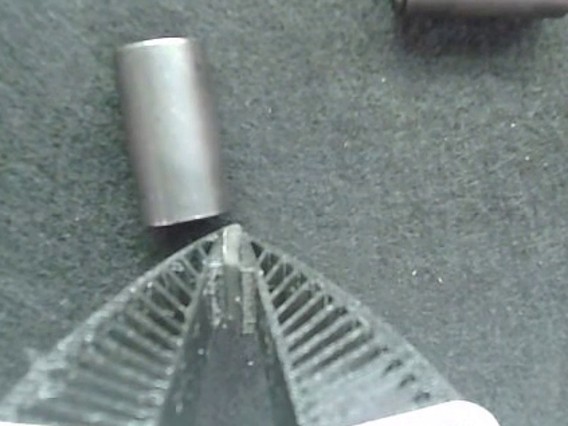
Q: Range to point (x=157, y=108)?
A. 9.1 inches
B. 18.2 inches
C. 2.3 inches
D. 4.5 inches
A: D. 4.5 inches
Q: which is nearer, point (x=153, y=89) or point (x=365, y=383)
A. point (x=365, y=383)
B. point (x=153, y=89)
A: A. point (x=365, y=383)
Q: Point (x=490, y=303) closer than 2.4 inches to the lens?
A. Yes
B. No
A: B. No
